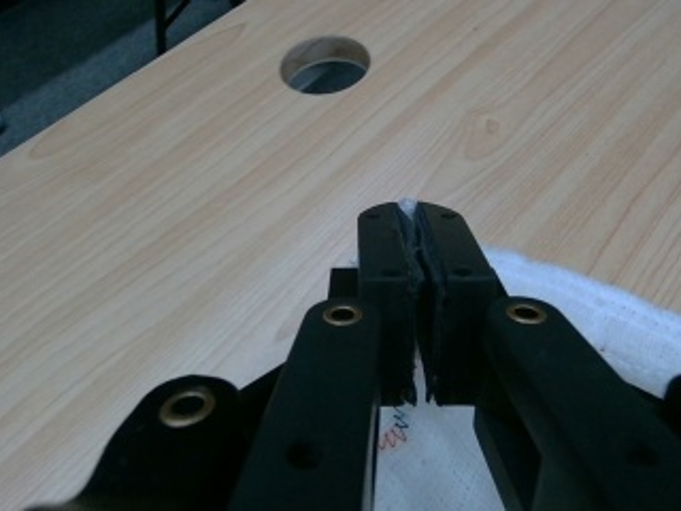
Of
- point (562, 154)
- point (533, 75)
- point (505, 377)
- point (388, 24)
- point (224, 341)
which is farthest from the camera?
point (388, 24)

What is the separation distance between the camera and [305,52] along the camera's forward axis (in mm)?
267

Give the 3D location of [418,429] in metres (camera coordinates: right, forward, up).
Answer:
(0.025, 0.146, -0.056)

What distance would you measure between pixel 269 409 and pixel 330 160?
0.170 metres

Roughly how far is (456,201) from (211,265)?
0.347ft

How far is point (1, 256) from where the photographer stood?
21.1 centimetres

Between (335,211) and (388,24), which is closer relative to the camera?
(335,211)

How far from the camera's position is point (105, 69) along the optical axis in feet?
4.528

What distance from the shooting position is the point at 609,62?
0.226 m

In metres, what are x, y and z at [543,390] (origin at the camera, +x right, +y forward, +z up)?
(0.026, 0.057, -0.017)

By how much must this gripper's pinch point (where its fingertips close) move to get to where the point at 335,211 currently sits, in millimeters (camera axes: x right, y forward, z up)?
(-21, 88, 25)

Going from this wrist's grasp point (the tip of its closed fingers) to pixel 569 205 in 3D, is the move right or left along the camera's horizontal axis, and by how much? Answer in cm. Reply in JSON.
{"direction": "right", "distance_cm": 7.7}

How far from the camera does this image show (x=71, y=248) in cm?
20.8

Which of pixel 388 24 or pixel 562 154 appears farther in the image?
pixel 388 24

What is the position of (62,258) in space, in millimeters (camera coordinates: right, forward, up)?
(-119, 206, -1)

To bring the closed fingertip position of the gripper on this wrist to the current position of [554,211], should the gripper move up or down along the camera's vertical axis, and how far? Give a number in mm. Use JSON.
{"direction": "up", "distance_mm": 25}

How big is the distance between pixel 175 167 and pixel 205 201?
28mm

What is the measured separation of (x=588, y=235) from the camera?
6.99 inches

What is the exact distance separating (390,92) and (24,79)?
1.562 metres

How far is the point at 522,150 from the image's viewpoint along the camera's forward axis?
204 mm

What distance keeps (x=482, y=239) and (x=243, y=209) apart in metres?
0.103

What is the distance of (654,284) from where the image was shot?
0.164 m

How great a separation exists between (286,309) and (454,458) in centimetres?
8.0

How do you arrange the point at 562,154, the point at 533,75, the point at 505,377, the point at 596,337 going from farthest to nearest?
the point at 533,75, the point at 562,154, the point at 596,337, the point at 505,377

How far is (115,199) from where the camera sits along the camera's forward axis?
0.721 ft

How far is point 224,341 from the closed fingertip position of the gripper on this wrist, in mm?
93

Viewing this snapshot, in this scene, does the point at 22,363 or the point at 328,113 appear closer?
the point at 22,363
